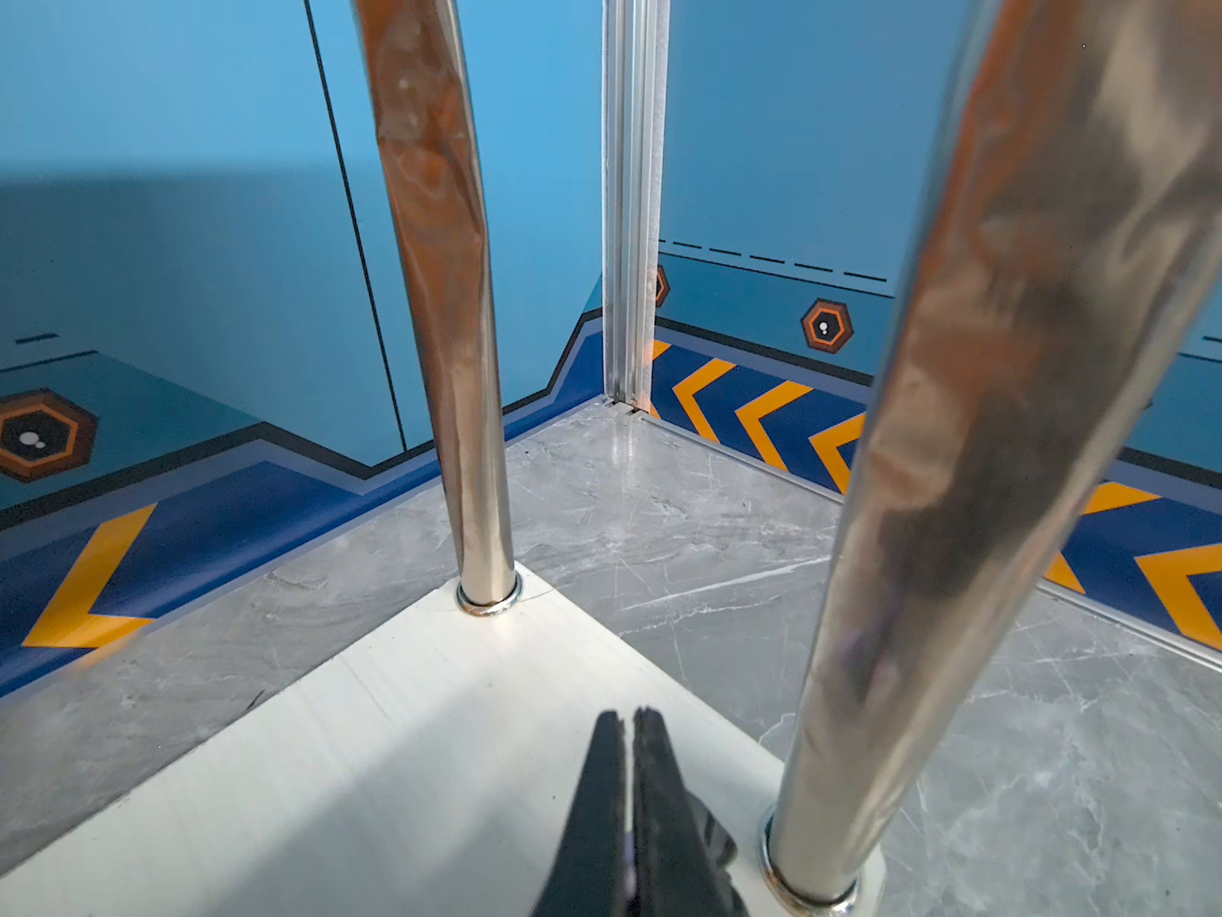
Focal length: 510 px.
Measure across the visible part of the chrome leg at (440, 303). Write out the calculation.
Real size ≈ 3.0 cm
Opposite edges: (411, 308), (492, 295)
Size in the image = √((492 - 411)² + (308 - 295)²) = 82 px
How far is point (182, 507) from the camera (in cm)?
32.7
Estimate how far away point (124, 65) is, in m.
0.250
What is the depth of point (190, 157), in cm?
27.9
